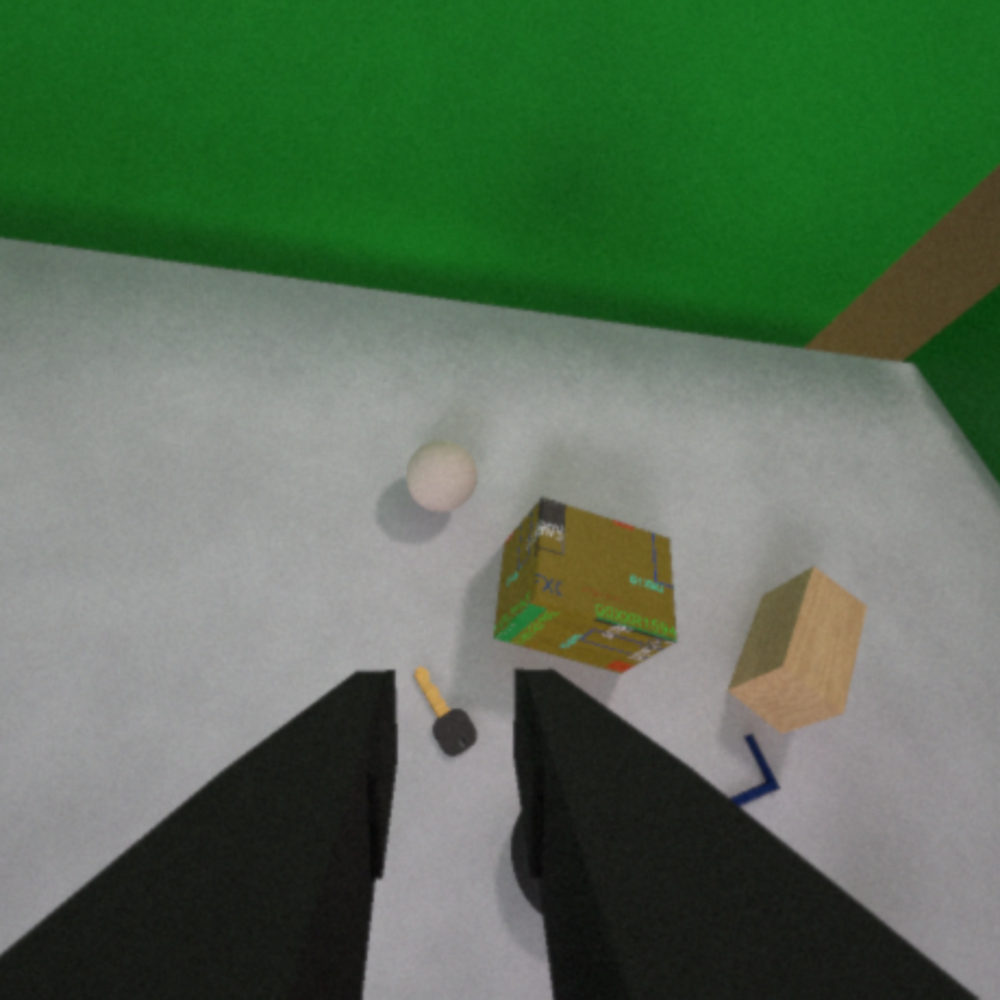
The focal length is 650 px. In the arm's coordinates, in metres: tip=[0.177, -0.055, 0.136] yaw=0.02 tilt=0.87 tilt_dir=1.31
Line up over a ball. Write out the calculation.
Ball: at (442, 475)
Spot straight below the gripper: (293, 841)
Gap right in the image ~ 0.055 m
Gap up in the image ~ 0.180 m
Image right, in the arm's axes = (cos(yaw), sin(yaw)) = (cos(0.02), sin(0.02)) = (1.000, 0.020)
Image up, in the arm's axes = (-sin(yaw), cos(yaw)) = (-0.020, 1.000)
Move = gap right * image right + gap up * image up = 0.055 * (1.000, 0.020) + 0.180 * (-0.020, 1.000) = (0.051, 0.181) m
New position = tip + move = (0.177, -0.055) + (0.051, 0.181) = (0.228, 0.126) m
Distance to move = sqrt(0.051**2 + 0.181**2) = 0.188 m
Already lined up (within 0.02 m)? 0.188 >= 0.02, so no
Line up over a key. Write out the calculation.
Key: at (446, 720)
Spot straight below the gripper: (293, 841)
Gap right in the image ~ 0.069 m
Gap up in the image ~ 0.055 m
Image right, in the arm's axes = (cos(yaw), sin(yaw)) = (cos(0.02), sin(0.02)) = (1.000, 0.020)
Image up, in the arm's axes = (-sin(yaw), cos(yaw)) = (-0.020, 1.000)
Move = gap right * image right + gap up * image up = 0.069 * (1.000, 0.020) + 0.055 * (-0.020, 1.000) = (0.068, 0.056) m
New position = tip + move = (0.177, -0.055) + (0.068, 0.056) = (0.245, 0.001) m
Distance to move = sqrt(0.068**2 + 0.056**2) = 0.088 m
Already lined up (within 0.02 m)? 0.088 >= 0.02, so no
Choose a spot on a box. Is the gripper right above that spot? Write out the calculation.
Box: at (585, 588)
Spot straight below the gripper: (293, 841)
Gap right in the image ~ 0.126 m
Gap up in the image ~ 0.112 m
Image right, in the arm's axes = (cos(yaw), sin(yaw)) = (cos(0.02), sin(0.02)) = (1.000, 0.020)
Image up, in the arm's axes = (-sin(yaw), cos(yaw)) = (-0.020, 1.000)
Move = gap right * image right + gap up * image up = 0.126 * (1.000, 0.020) + 0.112 * (-0.020, 1.000) = (0.124, 0.115) m
New position = tip + move = (0.177, -0.055) + (0.124, 0.115) = (0.301, 0.060) m
Distance to move = sqrt(0.124**2 + 0.115**2) = 0.169 m
Lined up (within 0.02 m)? 0.169 >= 0.02, so no
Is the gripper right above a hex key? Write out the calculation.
Hex key: at (766, 772)
Spot straight below the gripper: (293, 841)
Gap right in the image ~ 0.260 m
Gap up in the image ~ 0.040 m
Image right, in the arm's axes = (cos(yaw), sin(yaw)) = (cos(0.02), sin(0.02)) = (1.000, 0.020)
Image up, in the arm's axes = (-sin(yaw), cos(yaw)) = (-0.020, 1.000)
Move = gap right * image right + gap up * image up = 0.260 * (1.000, 0.020) + 0.040 * (-0.020, 1.000) = (0.259, 0.045) m
New position = tip + move = (0.177, -0.055) + (0.259, 0.045) = (0.436, -0.010) m
Distance to move = sqrt(0.259**2 + 0.045**2) = 0.263 m
Lined up (within 0.02 m)? 0.263 >= 0.02, so no
